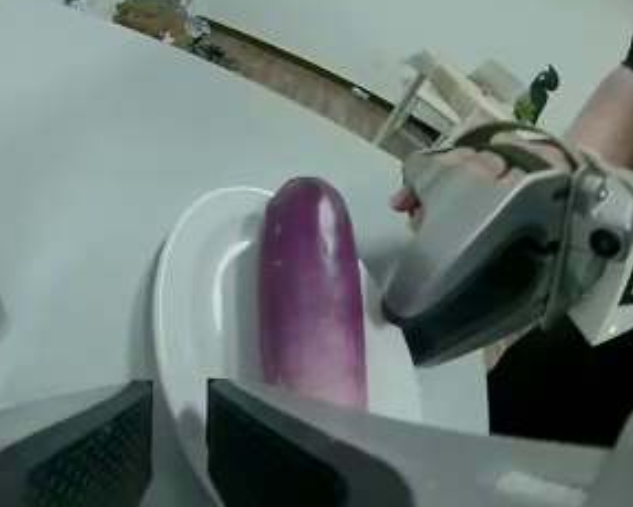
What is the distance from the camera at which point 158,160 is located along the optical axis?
0.628 feet

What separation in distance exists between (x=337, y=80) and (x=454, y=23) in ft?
3.846

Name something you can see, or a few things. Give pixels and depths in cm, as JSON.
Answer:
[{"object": "eggplant", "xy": [313, 297], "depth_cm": 13.5}]

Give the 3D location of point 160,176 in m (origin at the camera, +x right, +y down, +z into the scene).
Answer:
(-0.093, -0.048, 0.184)

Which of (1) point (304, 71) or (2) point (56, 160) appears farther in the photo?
(1) point (304, 71)

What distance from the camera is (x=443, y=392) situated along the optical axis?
20.7 cm

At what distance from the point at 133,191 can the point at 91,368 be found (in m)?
0.104

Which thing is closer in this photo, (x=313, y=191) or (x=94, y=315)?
(x=94, y=315)

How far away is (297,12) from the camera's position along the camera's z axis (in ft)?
8.584

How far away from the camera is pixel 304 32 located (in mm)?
2742

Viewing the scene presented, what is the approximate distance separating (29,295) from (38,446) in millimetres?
84

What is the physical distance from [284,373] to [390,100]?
11.458 ft

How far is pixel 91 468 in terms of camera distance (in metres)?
0.064

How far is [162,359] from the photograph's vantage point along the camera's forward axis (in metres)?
0.117

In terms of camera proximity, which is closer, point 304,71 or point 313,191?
point 313,191

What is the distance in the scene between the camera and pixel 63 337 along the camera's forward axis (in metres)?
0.105

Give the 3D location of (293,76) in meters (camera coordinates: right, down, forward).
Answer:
(-0.126, -1.564, 2.800)

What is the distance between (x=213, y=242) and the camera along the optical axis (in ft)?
0.529
